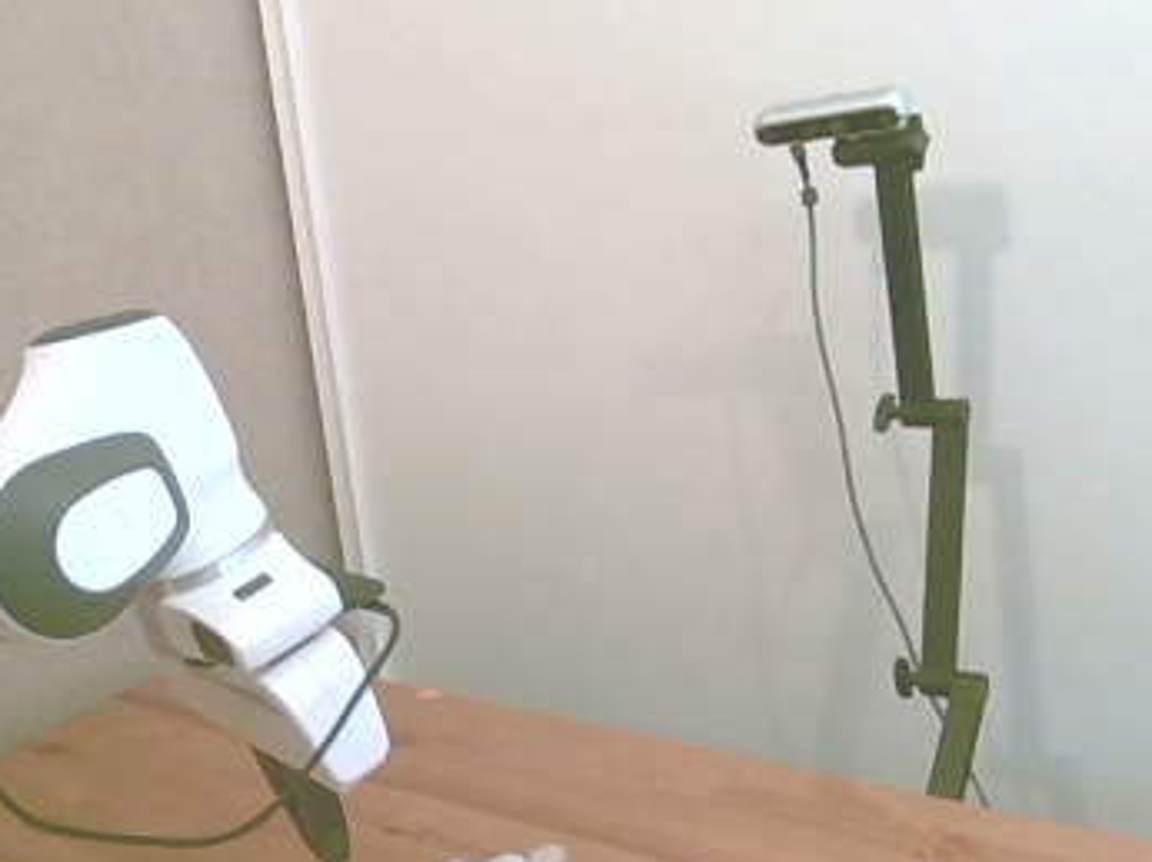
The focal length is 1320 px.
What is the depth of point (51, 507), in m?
0.582
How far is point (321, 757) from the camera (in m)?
0.657
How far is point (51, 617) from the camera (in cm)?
59.1
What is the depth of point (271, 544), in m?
0.697
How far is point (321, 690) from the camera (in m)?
0.655
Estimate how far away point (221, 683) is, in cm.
73.8
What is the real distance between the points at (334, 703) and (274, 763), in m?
0.118
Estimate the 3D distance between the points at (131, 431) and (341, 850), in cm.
29.7
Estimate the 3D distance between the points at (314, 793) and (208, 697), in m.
0.084
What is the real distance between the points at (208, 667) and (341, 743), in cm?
9.4
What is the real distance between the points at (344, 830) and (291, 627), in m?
0.183
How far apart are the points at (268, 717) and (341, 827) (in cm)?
11.2
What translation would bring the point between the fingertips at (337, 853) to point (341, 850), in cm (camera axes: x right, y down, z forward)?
0.2, -0.4, -0.9
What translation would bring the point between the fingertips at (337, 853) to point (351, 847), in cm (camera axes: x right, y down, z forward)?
0.8, -0.5, -0.4
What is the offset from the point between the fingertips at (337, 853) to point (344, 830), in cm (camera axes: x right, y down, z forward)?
0.5, -1.7, -1.2
